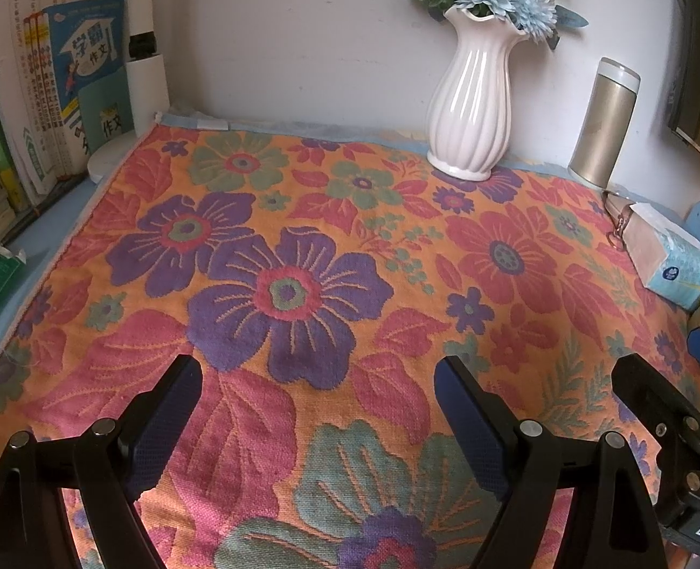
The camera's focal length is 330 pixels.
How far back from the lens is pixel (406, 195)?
27.5 centimeters.
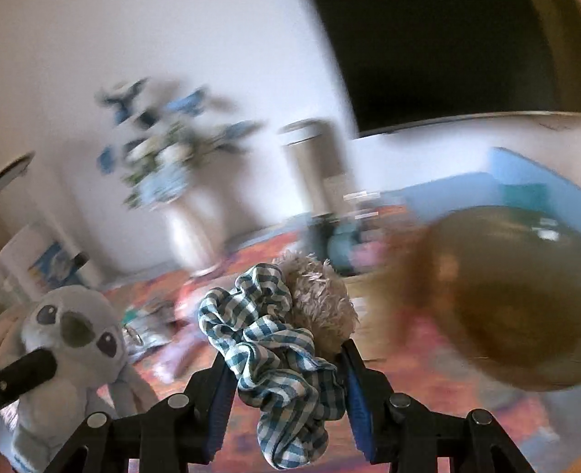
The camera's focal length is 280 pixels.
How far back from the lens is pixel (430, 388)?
21.5 centimeters.
